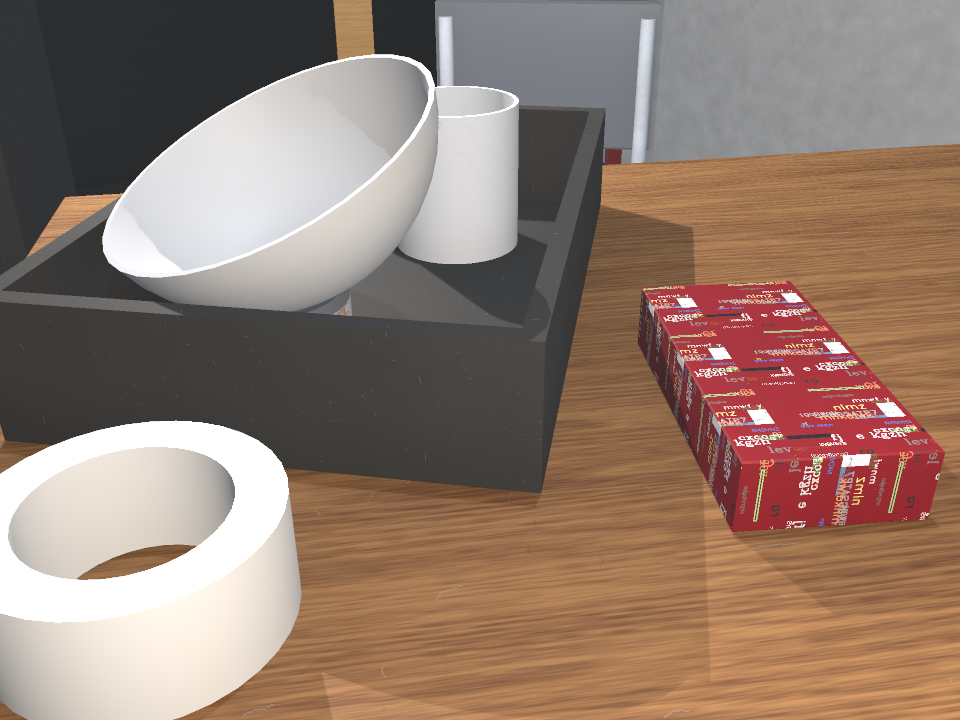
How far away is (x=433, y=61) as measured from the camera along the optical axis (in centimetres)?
424.0

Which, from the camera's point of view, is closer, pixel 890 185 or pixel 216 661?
pixel 216 661

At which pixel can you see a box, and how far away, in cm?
[783, 410], 41.8 cm

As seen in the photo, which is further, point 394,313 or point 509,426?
point 394,313

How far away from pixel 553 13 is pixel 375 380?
1552 mm

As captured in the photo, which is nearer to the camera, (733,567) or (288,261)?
(733,567)

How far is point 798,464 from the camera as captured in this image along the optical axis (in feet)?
1.267

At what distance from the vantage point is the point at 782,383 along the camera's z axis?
0.438m

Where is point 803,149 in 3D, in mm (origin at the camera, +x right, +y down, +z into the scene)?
(1007, -655, 3016)

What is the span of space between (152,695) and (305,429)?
146 mm

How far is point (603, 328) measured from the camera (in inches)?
22.30

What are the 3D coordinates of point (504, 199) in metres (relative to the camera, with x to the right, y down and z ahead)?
(0.016, -0.106, 0.640)

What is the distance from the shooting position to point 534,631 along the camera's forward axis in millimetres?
352

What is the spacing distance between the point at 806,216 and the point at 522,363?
41.6 cm

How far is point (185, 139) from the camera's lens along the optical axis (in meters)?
0.545

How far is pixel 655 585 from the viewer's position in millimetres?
373

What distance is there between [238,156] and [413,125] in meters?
0.112

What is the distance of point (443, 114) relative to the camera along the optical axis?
678 millimetres
